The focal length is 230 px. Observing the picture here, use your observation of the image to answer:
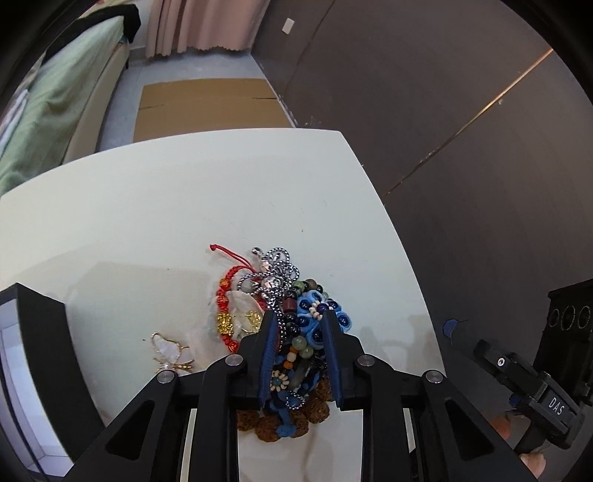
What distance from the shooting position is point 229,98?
0.84 m

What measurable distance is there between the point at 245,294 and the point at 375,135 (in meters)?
0.65

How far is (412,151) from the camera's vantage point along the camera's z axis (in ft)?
1.63

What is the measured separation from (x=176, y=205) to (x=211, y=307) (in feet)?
0.27

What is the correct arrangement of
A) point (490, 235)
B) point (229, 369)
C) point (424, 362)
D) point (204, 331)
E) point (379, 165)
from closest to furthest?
point (229, 369) → point (204, 331) → point (424, 362) → point (490, 235) → point (379, 165)

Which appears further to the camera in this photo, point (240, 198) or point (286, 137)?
point (286, 137)

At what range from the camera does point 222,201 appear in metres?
0.17

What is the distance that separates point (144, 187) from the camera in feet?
0.49

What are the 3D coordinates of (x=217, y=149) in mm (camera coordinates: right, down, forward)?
(-75, -100, 186)

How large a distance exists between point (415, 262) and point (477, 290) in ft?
0.66

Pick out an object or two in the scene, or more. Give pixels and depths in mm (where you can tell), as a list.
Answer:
- white table (167, 223): 148 mm
- silver chain (274, 267)

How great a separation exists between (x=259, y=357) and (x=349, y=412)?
11.8cm

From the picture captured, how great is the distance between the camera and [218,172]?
0.18 metres

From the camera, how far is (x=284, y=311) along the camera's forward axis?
5.06 inches

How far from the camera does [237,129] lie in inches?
7.94

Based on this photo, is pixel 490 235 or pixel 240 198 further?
pixel 490 235

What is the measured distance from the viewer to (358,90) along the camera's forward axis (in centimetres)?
56.8

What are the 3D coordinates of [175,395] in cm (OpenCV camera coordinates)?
(-4.1, 4.6, 5.9)
